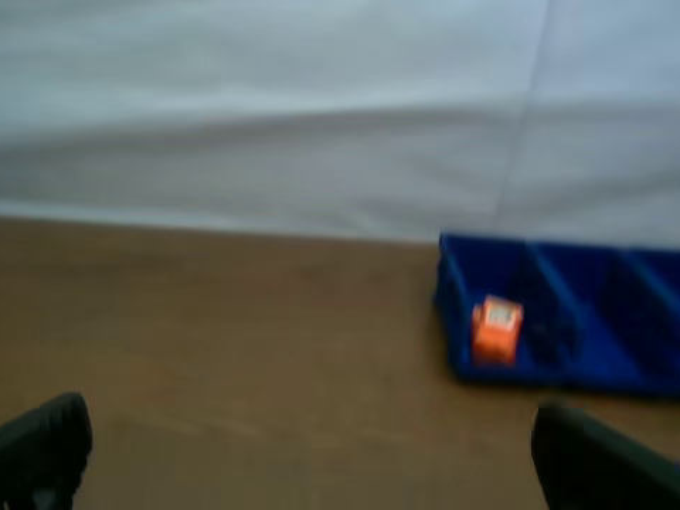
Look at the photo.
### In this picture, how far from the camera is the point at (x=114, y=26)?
52.8 cm

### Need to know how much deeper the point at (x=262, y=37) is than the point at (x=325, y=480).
19.1 cm

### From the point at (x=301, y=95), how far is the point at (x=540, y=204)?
34.7 cm

